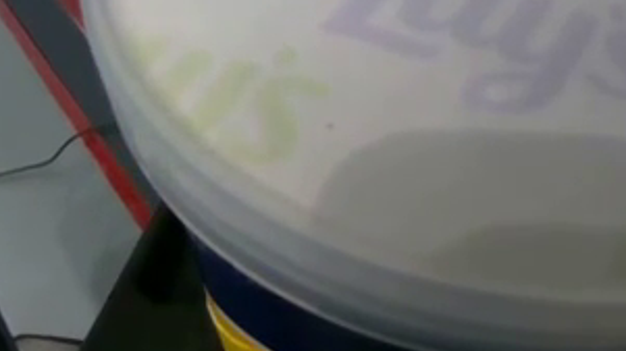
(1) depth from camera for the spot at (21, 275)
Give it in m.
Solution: 1.26 m.
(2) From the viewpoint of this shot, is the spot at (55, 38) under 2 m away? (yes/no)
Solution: Yes
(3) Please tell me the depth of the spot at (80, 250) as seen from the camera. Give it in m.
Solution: That's 1.27 m.
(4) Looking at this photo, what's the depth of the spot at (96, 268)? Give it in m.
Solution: Approximately 1.26 m.
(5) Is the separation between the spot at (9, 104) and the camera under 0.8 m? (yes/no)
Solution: No
